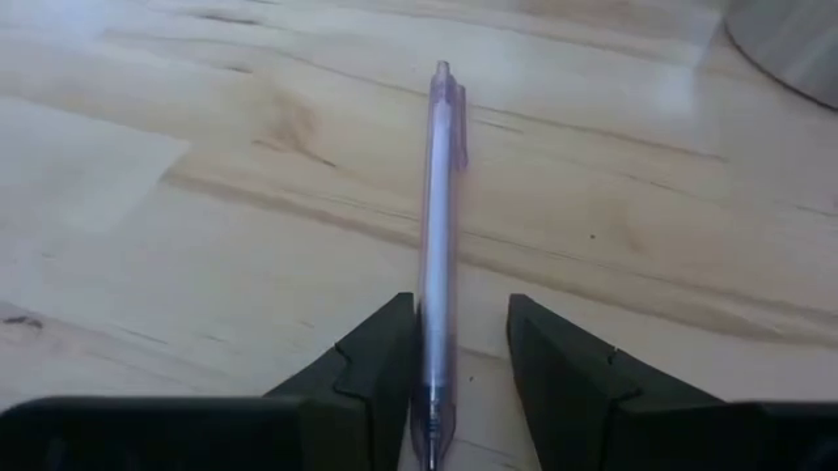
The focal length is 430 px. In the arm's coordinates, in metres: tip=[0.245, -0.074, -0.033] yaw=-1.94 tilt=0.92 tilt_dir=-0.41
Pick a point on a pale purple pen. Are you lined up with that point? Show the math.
Pale purple pen: at (435, 249)
Spot straight below the gripper: (462, 310)
Offset right in the picture ~ -0.007 m
Offset up in the picture ~ 0.012 m
Picture right, in the arm's axes = (cos(yaw), sin(yaw)) = (cos(-1.94), sin(-1.94)) = (-0.361, -0.933)
Picture up, in the arm's axes = (-sin(yaw), cos(yaw)) = (0.933, -0.361)
Move = offset right * picture right + offset up * picture up = -0.007 * (-0.361, -0.933) + 0.012 * (0.933, -0.361) = (0.014, 0.002) m
New position = tip + move = (0.245, -0.074) + (0.014, 0.002) = (0.259, -0.072) m
Length of the move = sqrt(0.014**2 + 0.002**2) = 0.014 m
Lined up (within 0.02 m)? 0.014 < 0.02, so yes
